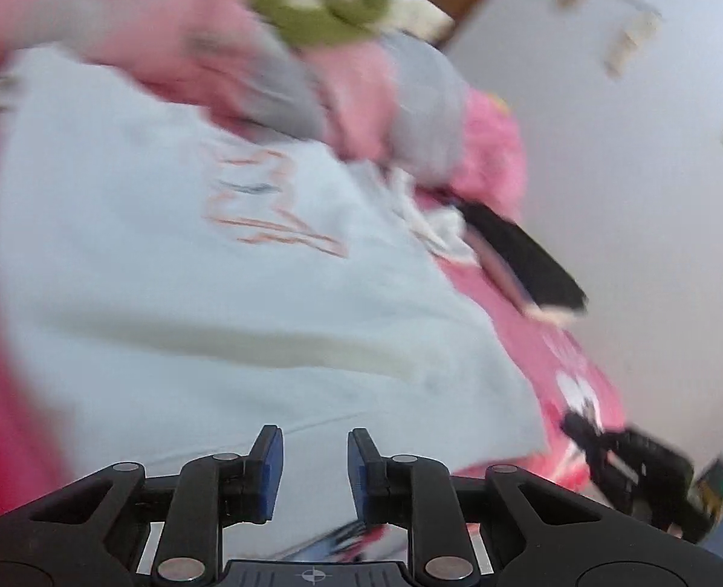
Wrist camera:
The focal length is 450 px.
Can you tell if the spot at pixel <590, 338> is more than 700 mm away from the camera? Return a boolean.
True
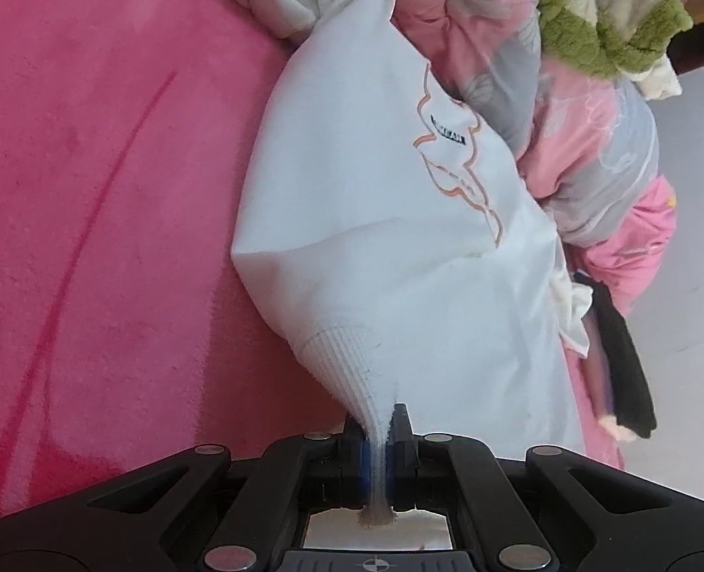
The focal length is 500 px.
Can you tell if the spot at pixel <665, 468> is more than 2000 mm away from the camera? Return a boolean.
False
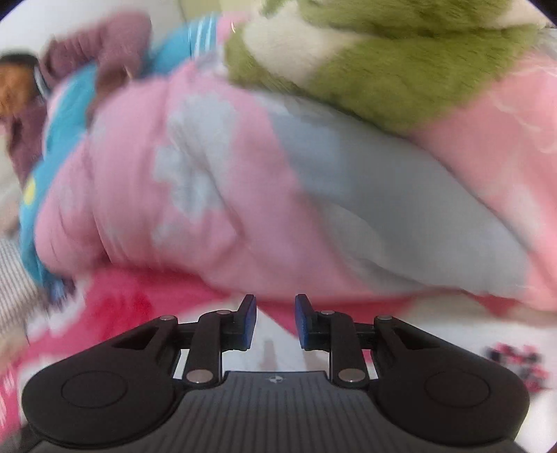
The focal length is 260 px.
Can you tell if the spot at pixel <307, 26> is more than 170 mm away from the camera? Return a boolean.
False
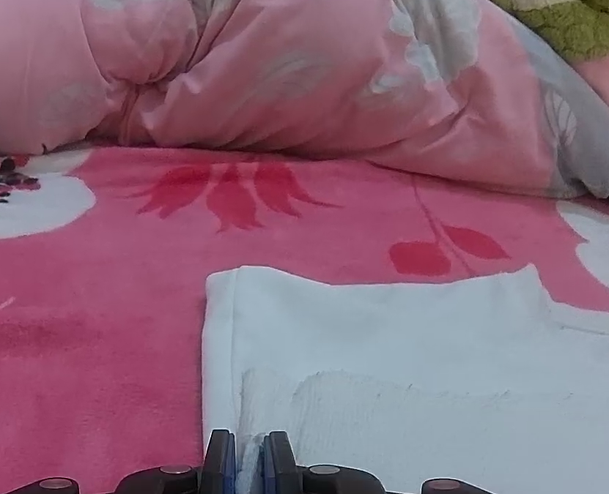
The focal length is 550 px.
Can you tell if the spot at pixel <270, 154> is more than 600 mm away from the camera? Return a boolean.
False
